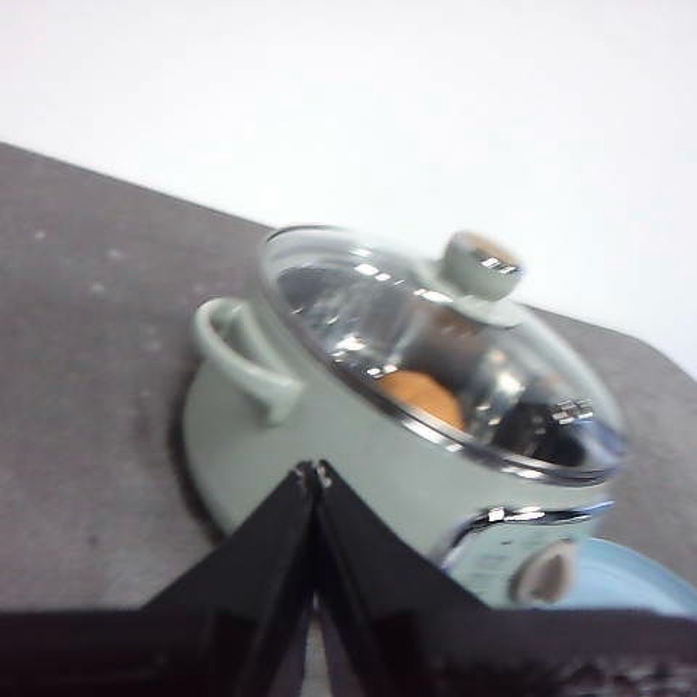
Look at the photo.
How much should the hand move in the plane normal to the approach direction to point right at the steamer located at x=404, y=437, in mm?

Right 40 mm, down 65 mm.

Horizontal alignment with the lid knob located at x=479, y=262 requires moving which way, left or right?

Right.

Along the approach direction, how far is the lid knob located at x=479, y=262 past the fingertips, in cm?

22.8 cm.

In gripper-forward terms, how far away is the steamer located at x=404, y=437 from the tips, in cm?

14.0 cm.

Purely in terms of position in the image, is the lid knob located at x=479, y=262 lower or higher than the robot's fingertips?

Higher.

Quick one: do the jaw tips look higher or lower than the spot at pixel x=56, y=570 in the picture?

Higher.

